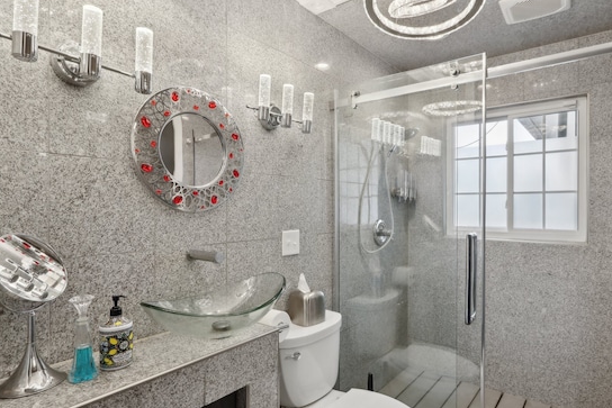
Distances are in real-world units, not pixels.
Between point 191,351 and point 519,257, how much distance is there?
2.29m

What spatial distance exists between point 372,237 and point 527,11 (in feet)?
4.98

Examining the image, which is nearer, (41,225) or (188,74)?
(41,225)

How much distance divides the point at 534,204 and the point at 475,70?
133 centimetres

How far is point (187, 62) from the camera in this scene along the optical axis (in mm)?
1498

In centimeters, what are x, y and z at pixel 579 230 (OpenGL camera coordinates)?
(183, -18, -237)

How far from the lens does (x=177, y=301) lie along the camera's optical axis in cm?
142

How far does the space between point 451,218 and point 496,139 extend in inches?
49.4

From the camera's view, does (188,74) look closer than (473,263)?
Yes

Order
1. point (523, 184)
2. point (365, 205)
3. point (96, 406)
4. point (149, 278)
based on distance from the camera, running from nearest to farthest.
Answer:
point (96, 406) → point (149, 278) → point (365, 205) → point (523, 184)

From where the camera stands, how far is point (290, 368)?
163 cm

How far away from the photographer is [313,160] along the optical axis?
210 centimetres

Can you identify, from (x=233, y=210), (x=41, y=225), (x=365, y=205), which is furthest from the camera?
(x=365, y=205)

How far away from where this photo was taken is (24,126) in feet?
3.59

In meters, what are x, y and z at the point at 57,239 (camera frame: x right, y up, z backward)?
(-0.74, -0.11, -1.15)

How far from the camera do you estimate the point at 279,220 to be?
1893 millimetres

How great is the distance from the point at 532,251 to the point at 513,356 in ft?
2.51

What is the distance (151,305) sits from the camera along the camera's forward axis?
1.11m

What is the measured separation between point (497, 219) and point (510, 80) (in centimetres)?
102

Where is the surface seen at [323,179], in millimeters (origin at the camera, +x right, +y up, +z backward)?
(106, 146, -2171)

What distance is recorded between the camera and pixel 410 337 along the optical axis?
79.5 inches

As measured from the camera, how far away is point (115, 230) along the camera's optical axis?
1.28 m
